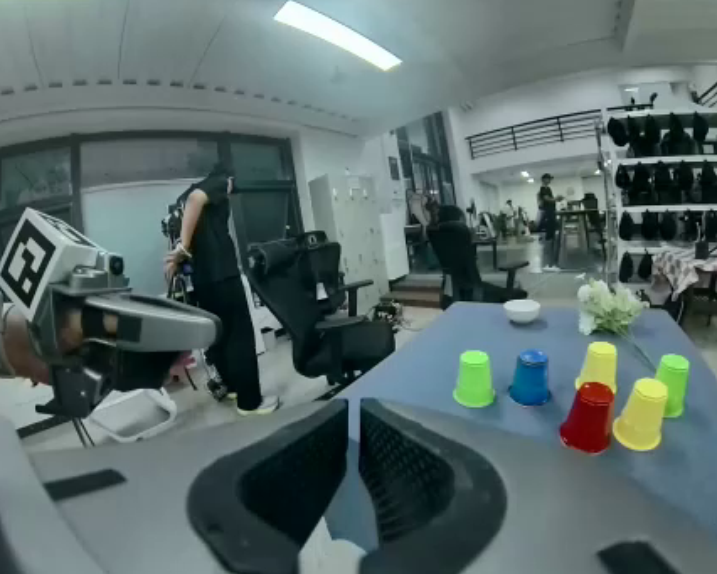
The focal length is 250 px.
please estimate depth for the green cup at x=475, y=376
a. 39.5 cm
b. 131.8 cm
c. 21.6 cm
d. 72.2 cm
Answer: a
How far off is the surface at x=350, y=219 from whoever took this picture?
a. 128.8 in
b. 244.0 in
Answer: a
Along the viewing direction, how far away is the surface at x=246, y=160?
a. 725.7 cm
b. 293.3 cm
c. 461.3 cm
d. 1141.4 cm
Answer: b
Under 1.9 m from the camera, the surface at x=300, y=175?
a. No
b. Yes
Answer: a
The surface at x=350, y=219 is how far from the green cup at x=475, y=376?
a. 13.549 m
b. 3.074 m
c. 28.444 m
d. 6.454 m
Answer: b
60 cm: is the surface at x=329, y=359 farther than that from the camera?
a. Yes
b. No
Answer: a
